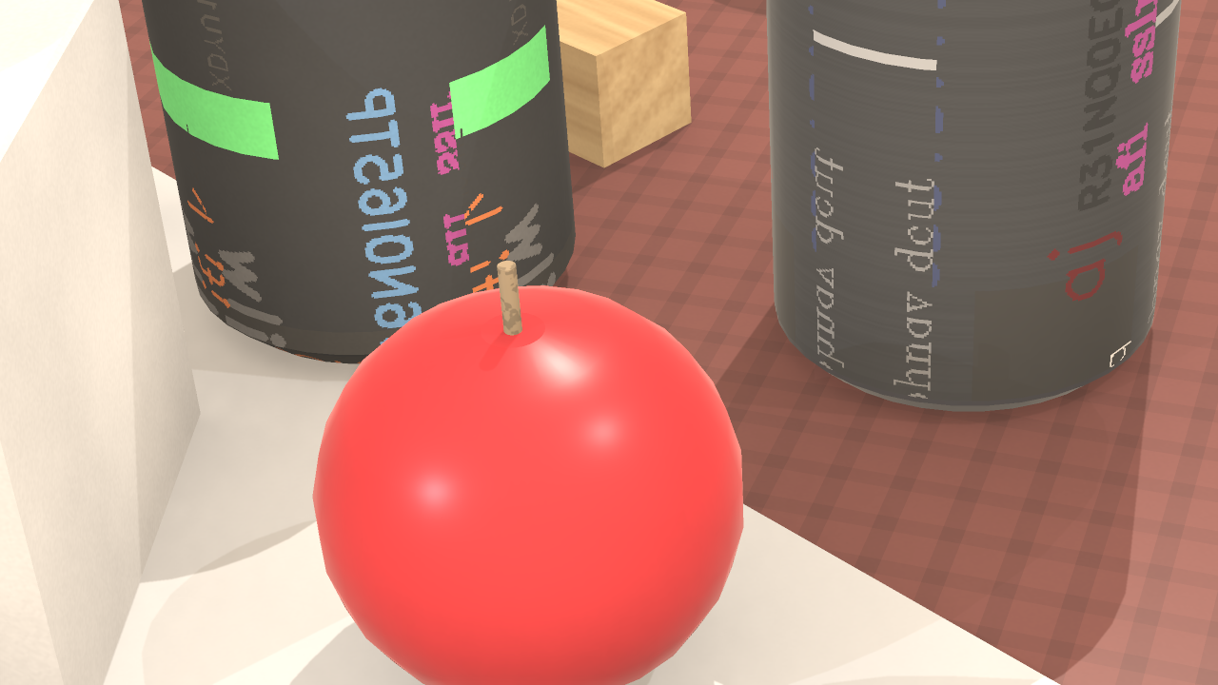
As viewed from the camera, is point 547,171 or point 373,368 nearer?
point 373,368

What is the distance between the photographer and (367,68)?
1.188 ft

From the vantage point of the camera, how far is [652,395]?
30.1 cm

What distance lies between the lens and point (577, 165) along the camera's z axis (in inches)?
18.00

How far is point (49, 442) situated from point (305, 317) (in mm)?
84

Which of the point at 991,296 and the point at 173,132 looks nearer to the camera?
the point at 991,296

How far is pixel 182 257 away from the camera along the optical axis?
1.426ft

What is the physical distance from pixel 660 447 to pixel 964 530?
0.248ft

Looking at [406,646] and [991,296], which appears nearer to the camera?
[406,646]

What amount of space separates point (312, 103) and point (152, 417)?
0.056m

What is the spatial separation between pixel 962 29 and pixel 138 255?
5.15 inches

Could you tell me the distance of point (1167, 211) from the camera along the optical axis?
0.428m

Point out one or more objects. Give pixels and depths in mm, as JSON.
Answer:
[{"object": "block", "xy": [622, 75], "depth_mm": 449}]

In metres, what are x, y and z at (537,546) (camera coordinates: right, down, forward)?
(-0.009, 0.026, 0.291)

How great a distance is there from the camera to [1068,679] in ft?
1.063

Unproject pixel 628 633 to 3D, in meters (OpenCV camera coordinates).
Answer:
(0.003, 0.038, 0.300)

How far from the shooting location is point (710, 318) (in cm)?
40.8

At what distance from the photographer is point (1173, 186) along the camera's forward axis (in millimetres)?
436
